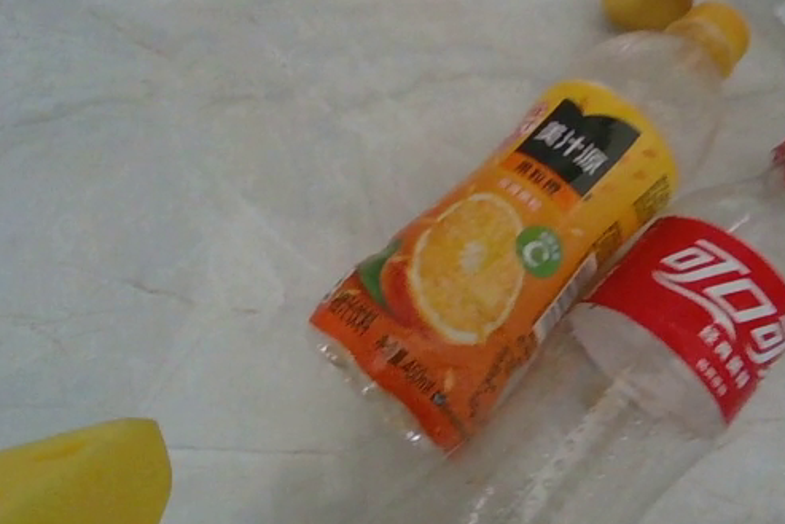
Going left to right through the image, is the yellow label seen at (443, 316) the first of the red label seen at (691, 281) and the yellow label seen at (443, 316) you would count? yes
With x increasing rightward in the image, would sorting the list [the red label seen at (691, 281), the yellow label seen at (443, 316)] by ascending x leave it unchanged? no
